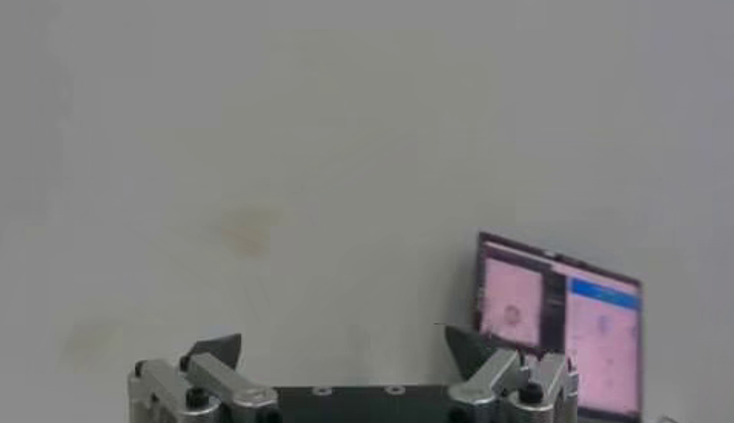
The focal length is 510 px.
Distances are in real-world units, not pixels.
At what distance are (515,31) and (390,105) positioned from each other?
273 mm

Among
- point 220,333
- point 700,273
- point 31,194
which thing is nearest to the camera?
point 31,194

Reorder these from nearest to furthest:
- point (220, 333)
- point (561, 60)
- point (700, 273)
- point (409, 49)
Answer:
point (220, 333) → point (409, 49) → point (561, 60) → point (700, 273)

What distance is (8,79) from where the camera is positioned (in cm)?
57.9

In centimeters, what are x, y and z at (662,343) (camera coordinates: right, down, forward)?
(56.5, 25.4, 101.2)

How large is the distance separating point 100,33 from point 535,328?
75.2 centimetres

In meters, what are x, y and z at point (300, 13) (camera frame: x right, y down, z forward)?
(-0.098, -0.287, 0.734)

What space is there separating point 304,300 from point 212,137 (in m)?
0.264

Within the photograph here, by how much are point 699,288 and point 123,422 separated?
107.2 centimetres

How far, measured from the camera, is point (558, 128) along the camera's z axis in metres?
0.917

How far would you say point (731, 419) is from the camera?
43.12 inches

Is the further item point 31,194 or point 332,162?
point 332,162

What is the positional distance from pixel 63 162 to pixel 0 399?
29.7cm

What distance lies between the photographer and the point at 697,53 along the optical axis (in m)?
1.062

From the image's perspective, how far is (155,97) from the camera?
649 mm

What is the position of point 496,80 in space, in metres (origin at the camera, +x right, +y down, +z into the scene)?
(0.214, -0.217, 0.868)

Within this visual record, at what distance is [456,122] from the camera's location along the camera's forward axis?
2.739 feet

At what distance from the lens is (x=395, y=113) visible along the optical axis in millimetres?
792

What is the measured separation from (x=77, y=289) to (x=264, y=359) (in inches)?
10.41

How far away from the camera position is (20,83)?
585 millimetres

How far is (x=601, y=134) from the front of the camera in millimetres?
954

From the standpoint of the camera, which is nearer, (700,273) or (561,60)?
(561,60)

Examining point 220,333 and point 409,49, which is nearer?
point 220,333
